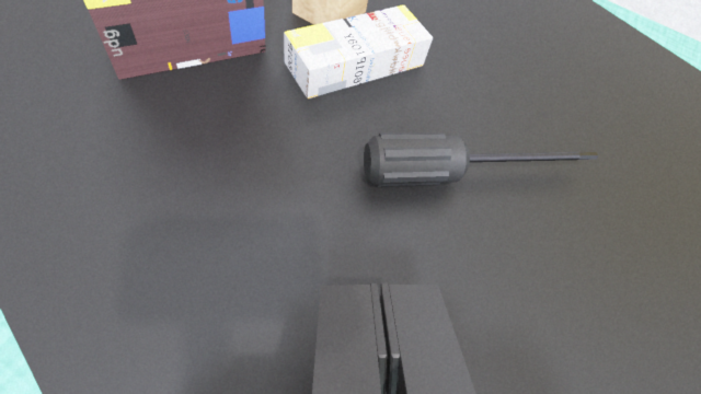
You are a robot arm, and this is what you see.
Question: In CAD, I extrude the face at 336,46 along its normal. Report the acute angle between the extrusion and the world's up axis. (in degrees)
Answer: 0 degrees.

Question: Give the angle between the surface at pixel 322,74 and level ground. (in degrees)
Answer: 90 degrees.

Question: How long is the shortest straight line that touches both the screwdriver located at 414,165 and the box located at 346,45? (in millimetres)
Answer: 41 mm.

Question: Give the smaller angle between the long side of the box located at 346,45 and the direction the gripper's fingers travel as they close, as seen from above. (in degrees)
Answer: 28 degrees.

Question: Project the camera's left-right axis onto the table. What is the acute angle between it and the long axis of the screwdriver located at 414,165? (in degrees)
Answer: 7 degrees.

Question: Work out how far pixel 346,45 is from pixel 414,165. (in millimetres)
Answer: 73 mm.

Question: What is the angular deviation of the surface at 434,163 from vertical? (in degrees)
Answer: 37 degrees.

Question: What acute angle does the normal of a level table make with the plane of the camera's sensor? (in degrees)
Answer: 58 degrees.

